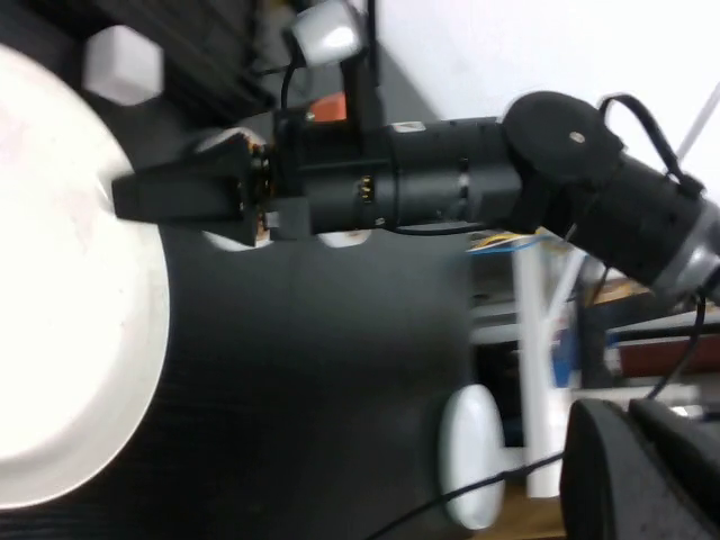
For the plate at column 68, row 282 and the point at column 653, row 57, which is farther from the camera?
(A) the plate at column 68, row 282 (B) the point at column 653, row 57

(B) the point at column 653, row 57

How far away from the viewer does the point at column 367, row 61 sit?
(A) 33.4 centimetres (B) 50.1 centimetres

(A) 33.4 centimetres

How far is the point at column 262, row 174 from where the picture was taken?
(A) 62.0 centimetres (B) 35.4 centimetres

(B) 35.4 centimetres

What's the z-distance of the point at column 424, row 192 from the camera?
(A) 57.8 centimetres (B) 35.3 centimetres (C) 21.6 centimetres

(B) 35.3 centimetres

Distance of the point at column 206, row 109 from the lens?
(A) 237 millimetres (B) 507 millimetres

(B) 507 millimetres

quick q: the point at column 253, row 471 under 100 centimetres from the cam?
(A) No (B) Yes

(B) Yes

